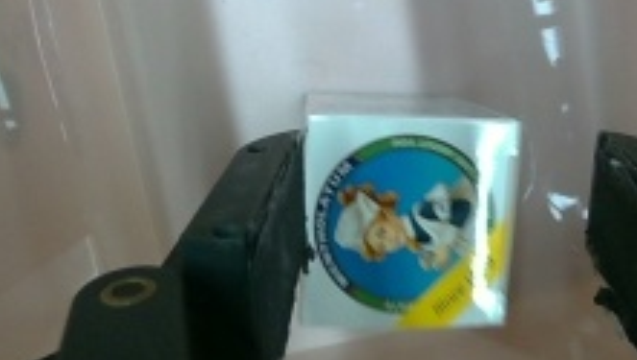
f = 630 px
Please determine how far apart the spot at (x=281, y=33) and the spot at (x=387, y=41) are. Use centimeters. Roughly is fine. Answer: 3 centimeters
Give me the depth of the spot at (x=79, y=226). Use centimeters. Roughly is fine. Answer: 19 centimeters
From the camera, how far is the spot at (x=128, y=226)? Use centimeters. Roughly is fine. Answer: 19 centimeters
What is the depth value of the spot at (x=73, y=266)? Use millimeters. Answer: 196 millimeters
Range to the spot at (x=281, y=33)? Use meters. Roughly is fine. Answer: 0.18 meters
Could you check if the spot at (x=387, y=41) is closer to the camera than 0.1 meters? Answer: no
